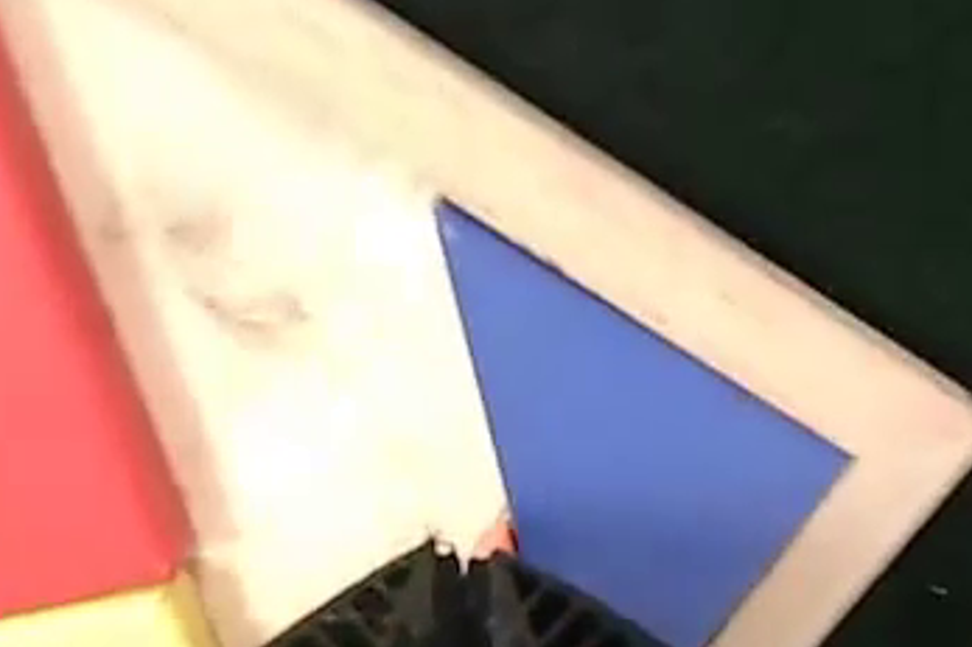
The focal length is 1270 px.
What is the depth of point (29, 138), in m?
0.12
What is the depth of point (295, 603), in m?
0.14
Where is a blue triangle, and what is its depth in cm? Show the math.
Position in the image: (659, 483)
Endpoints: (519, 532), (646, 330)
Apparent size = √((646 - 519)² + (532 - 330)²) = 239 px
True size ≈ 2.6 cm
Depth = focal length · true size / apparent size = 1270 · 2.6 / 239 = 13.8 cm
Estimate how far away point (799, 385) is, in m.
0.13
